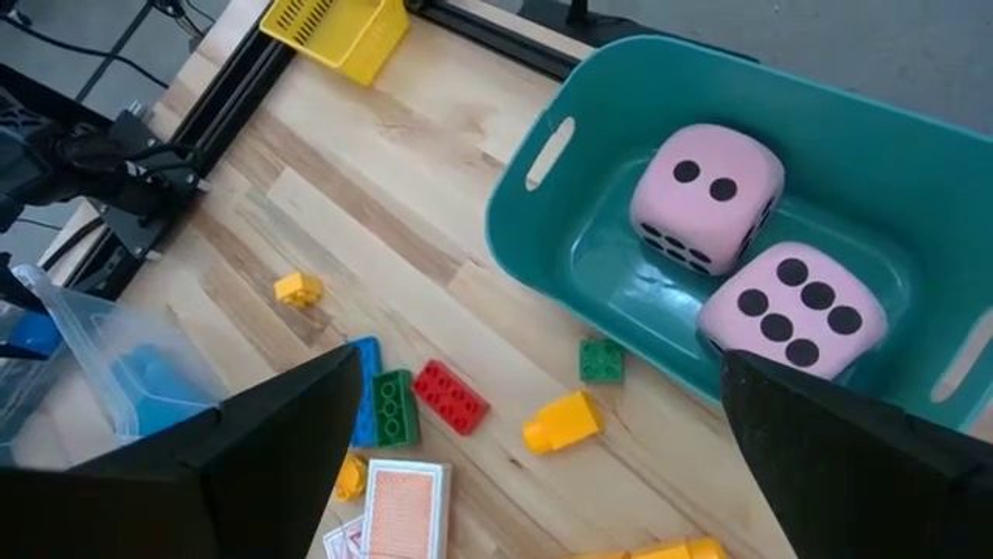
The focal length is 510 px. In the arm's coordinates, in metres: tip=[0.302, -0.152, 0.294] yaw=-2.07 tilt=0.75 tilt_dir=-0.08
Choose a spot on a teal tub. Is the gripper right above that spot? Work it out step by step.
Teal tub: at (888, 202)
Spot straight below the gripper: (651, 423)
Offset right in the picture ≈ 0.164 m
Offset up in the picture ≈ 0.134 m
Picture right, in the arm's axes = (cos(yaw), sin(yaw)) = (cos(-2.07), sin(-2.07)) = (-0.479, -0.878)
Picture up, in the arm's axes = (-sin(yaw), cos(yaw)) = (0.878, -0.479)
Move = offset right · picture right + offset up · picture up = 0.164 · (-0.479, -0.878) + 0.134 · (0.878, -0.479) = (0.039, -0.208) m
Goal = tip + move = (0.302, -0.152) + (0.039, -0.208) = (0.341, -0.360) m
Length of the move = √(0.039² + (-0.208)²) = 0.212 m
Lined up (within 0.02 m)? 0.212 ≥ 0.02, so no
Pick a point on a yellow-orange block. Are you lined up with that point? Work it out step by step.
Yellow-orange block: at (567, 421)
Spot straight below the gripper: (651, 423)
Offset right in the picture ≈ -0.058 m
Offset up in the picture ≈ 0.002 m
Picture right, in the arm's axes = (cos(yaw), sin(yaw)) = (cos(-2.07), sin(-2.07)) = (-0.479, -0.878)
Picture up, in the arm's axes = (-sin(yaw), cos(yaw)) = (0.878, -0.479)
Move = offset right · picture right + offset up · picture up = -0.058 · (-0.479, -0.878) + 0.002 · (0.878, -0.479) = (0.030, 0.050) m
Goal = tip + move = (0.302, -0.152) + (0.030, 0.050) = (0.332, -0.102) m
Length of the move = √(0.030² + 0.050²) = 0.058 m
Lined up (within 0.02 m)? 0.058 ≥ 0.02, so no
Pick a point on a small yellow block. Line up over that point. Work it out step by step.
Small yellow block: at (352, 479)
Spot straight below the gripper: (651, 423)
Offset right in the picture ≈ -0.254 m
Offset up in the picture ≈ -0.045 m
Picture right, in the arm's axes = (cos(yaw), sin(yaw)) = (cos(-2.07), sin(-2.07)) = (-0.479, -0.878)
Picture up, in the arm's axes = (-sin(yaw), cos(yaw)) = (0.878, -0.479)
Move = offset right · picture right + offset up · picture up = -0.254 · (-0.479, -0.878) + (-0.045) · (0.878, -0.479) = (0.082, 0.245) m
Goal = tip + move = (0.302, -0.152) + (0.082, 0.245) = (0.384, 0.093) m
Length of the move = √(0.082² + 0.245²) = 0.258 m
Lined up already (within 0.02 m)? 0.258 ≥ 0.02, so no
